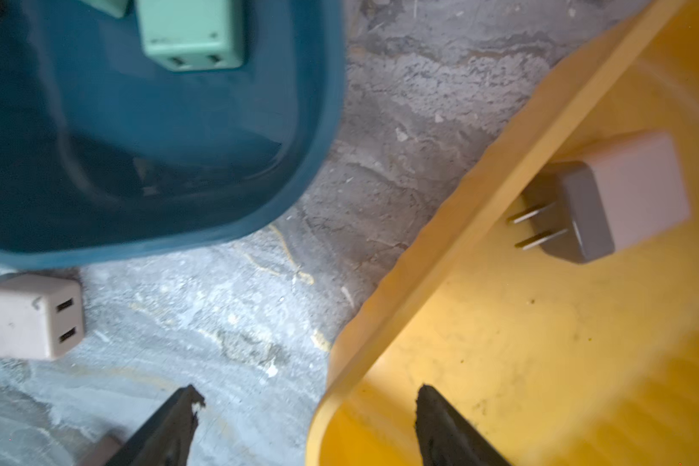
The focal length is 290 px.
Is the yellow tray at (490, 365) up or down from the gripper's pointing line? Shift down.
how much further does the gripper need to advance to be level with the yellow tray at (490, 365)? About 0.06m, forward only.
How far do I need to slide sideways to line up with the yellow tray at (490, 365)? 0.10m to the right, roughly.
